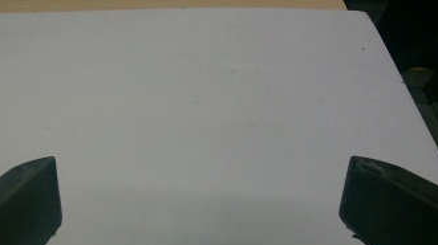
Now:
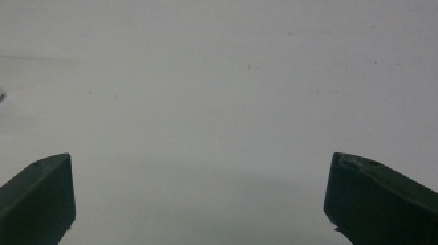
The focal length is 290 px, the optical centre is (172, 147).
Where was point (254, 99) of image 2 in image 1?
[208, 135]
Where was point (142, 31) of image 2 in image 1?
[108, 70]
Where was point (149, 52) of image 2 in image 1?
[114, 90]
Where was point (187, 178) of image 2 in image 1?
[148, 210]
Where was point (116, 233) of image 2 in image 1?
out of view
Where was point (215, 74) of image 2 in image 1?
[174, 112]
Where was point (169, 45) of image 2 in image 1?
[133, 84]
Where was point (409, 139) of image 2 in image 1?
[337, 168]
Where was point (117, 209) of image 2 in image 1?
[83, 243]
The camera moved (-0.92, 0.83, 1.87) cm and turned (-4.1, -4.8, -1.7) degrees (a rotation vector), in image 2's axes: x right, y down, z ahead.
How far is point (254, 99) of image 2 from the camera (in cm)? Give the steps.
Same point in image 1: (208, 135)
Lens distortion: small
Without the rotation = (208, 135) rotated by (4.1, 4.8, 1.7) degrees = (234, 115)
Shift in x = 234 − 254 = -20 px
Pixels from centre = 234 − 172 = 62 px
Depth = (focal length × move right − pixels from centre × move ahead) ÷ shift = (290 × (-0.92) − 62 × 1.87) ÷ (-20) = (-266.8 − 115.94) ÷ (-20) = -382.74 ÷ (-20) = 19.1 cm
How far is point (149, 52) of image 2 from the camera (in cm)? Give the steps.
Same point in image 1: (114, 90)
Lens distortion: small
Without the rotation = (114, 90) rotated by (4.1, 4.8, 1.7) degrees = (140, 68)
Shift in y = 68 − 52 = 16 px
Pixels from centre = 68 − 147 = -79 px
Depth = (focal length × move down − pixels from centre × move ahead) ÷ shift = (290 × 0.83 − (-79) × 1.87) ÷ 16 = (240.7 − (-147.73)) ÷ 16 = 388.43 ÷ 16 = 24.3 cm
